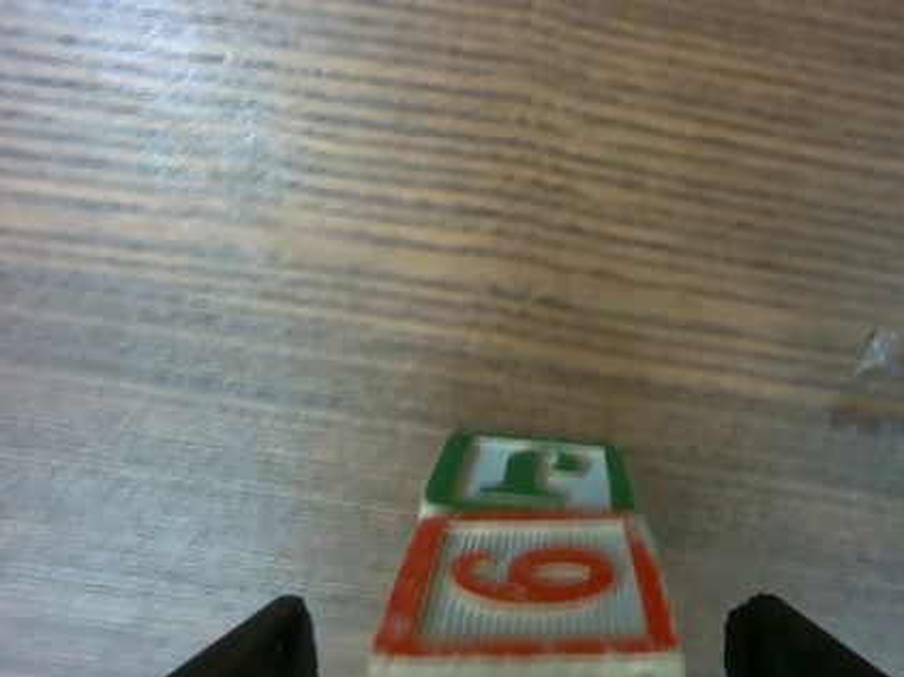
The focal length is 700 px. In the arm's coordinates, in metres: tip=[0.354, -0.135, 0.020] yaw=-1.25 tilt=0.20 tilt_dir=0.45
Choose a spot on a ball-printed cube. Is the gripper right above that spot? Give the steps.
Ball-printed cube: pixel (528, 656)
Spot straight below the gripper: (533, 528)
Offset right in the picture ≈ 0.001 m
Offset up in the picture ≈ 0.015 m, after correcting for the viewing angle (in raw pixels, the point is below the landing spot)
Picture right, in the arm's axes = (cos(yaw), sin(yaw)) = (cos(-1.25), sin(-1.25)) = (0.315, -0.949)
Picture up, in the arm's axes = (-sin(yaw), cos(yaw)) = (0.949, 0.315)
Move = offset right * picture right + offset up * picture up = 0.001 * (0.315, -0.949) + 0.015 * (0.949, 0.315) = (0.015, 0.004) m
Target = tip + move = (0.354, -0.135) + (0.015, 0.004) = (0.369, -0.131) m
Length of the move = sqrt(0.015^2 + 0.004^2) = 0.016 m
Lined up (within 0.02 m)? 0.016 < 0.02, so yes
